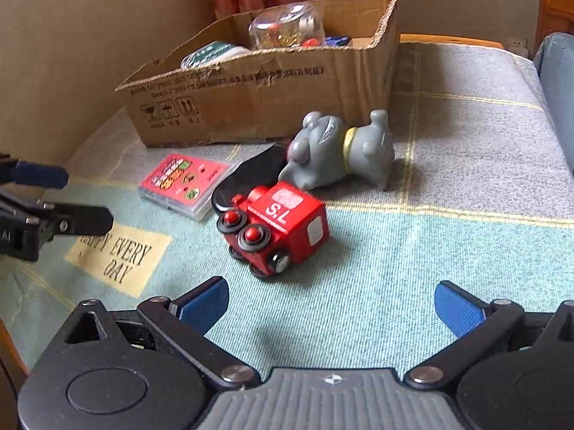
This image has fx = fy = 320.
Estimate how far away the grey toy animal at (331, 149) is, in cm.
20.3
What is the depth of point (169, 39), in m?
0.501
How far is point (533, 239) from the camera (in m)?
0.167
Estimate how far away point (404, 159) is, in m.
0.229
